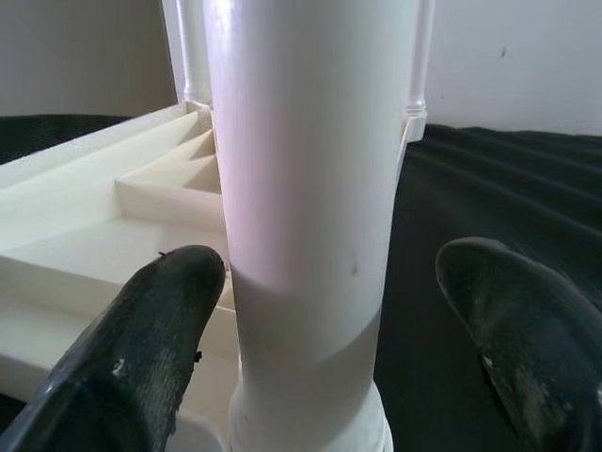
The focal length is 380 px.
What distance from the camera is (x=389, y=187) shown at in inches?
3.29

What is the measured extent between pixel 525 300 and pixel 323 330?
0.130ft

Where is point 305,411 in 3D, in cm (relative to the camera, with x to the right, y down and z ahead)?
(0.1, 4.6, 8.9)

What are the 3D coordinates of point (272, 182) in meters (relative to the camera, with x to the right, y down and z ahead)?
(-0.006, -0.007, 0.070)

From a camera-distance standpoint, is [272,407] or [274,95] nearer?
[274,95]

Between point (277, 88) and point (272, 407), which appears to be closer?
point (277, 88)

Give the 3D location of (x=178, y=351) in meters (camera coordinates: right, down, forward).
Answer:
(-0.023, 0.024, 0.069)

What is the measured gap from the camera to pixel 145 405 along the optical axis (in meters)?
0.060

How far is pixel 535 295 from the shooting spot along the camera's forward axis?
6.9cm

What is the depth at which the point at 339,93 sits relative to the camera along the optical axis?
6.4 centimetres

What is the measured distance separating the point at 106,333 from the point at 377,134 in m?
0.059

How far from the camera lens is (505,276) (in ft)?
0.251

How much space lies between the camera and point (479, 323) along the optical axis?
82 mm

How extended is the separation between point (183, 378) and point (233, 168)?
0.042 m

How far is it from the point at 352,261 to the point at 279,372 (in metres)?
0.032

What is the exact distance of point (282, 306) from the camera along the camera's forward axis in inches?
3.07

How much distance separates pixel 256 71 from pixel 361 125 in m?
0.021

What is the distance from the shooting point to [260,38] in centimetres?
6.2

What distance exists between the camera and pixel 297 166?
67mm
